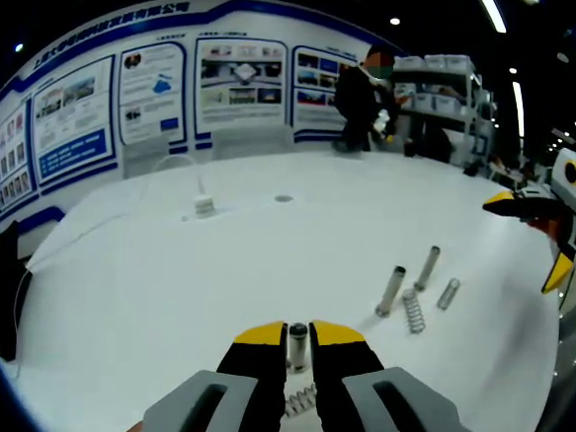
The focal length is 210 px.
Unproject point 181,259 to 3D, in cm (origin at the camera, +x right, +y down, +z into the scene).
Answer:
(-14.7, 5.9, 25.8)

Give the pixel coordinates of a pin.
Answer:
[295, 345]

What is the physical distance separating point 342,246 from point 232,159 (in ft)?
2.537

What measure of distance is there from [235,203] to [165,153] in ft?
4.965

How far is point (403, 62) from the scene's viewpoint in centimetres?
186.5

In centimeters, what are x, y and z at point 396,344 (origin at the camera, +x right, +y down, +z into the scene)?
(9.8, 11.6, 14.5)

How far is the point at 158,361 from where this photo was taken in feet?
0.409

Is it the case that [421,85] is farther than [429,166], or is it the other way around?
[421,85]

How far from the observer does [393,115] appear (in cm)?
133.1

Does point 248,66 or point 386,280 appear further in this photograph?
point 248,66

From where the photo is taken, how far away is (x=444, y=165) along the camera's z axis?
3.908 feet

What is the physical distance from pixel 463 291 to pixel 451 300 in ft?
0.131

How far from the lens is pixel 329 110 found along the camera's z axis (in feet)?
7.461

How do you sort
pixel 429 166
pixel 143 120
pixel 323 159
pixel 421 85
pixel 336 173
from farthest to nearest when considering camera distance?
1. pixel 421 85
2. pixel 143 120
3. pixel 429 166
4. pixel 323 159
5. pixel 336 173

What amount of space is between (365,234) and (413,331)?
7.45 inches

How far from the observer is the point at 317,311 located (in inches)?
7.49

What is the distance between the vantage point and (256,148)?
100.9cm

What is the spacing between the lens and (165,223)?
1.166ft
